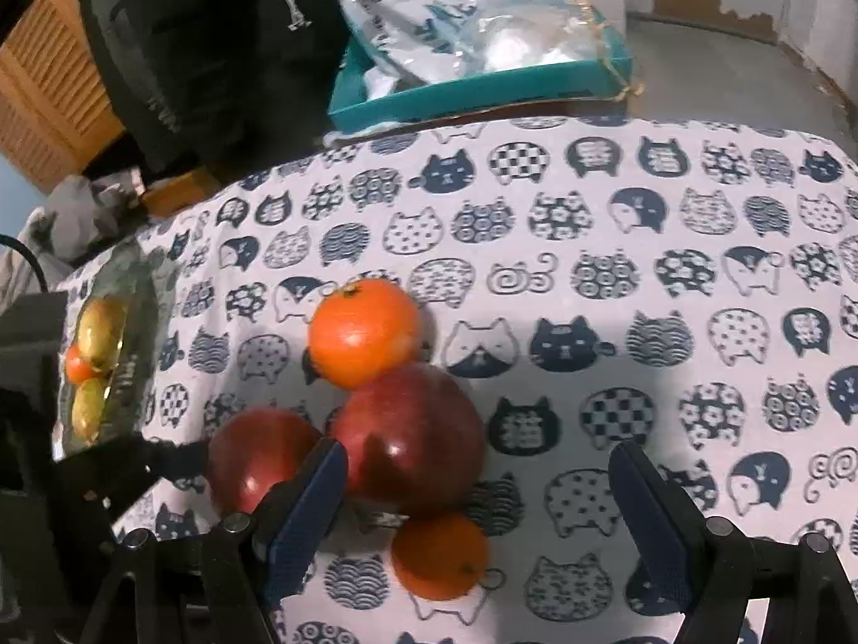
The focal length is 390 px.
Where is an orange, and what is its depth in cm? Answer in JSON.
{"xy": [363, 330], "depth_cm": 18.2}
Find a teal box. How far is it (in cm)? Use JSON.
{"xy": [480, 90], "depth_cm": 35.2}
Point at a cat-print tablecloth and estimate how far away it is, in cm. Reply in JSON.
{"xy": [680, 315], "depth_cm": 20.6}
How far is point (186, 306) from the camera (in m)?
0.253
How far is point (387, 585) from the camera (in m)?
0.174
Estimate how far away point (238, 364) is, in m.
0.239
